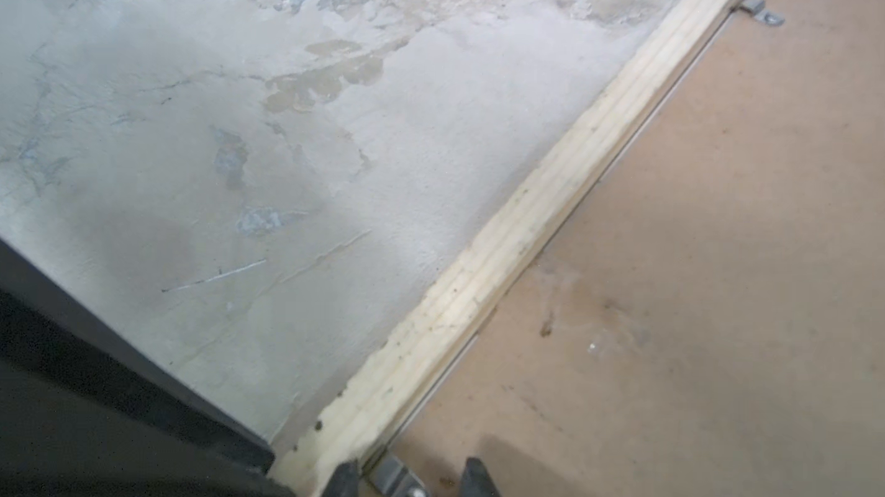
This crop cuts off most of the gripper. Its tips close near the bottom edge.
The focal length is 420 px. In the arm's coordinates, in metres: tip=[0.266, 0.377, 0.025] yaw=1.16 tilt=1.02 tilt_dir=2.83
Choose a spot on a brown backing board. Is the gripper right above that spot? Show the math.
Brown backing board: pixel (727, 395)
Where the gripper would land: (408, 494)
Gap right in the picture ~ 0.080 m
Gap up in the picture ~ 0.020 m
Picture right, in the arm's axes = (cos(yaw), sin(yaw)) = (cos(1.16), sin(1.16)) = (0.399, 0.917)
Picture up, in the arm's axes = (-sin(yaw), cos(yaw)) = (-0.917, 0.399)
Move = gap right * picture right + gap up * picture up = 0.080 * (0.399, 0.917) + 0.020 * (-0.917, 0.399) = (0.014, 0.081) m
Goal = tip + move = (0.266, 0.377) + (0.014, 0.081) = (0.280, 0.458) m
Length of the move = sqrt(0.014**2 + 0.081**2) = 0.082 m
Lined up (within 0.02 m)? 0.082 >= 0.02, so no
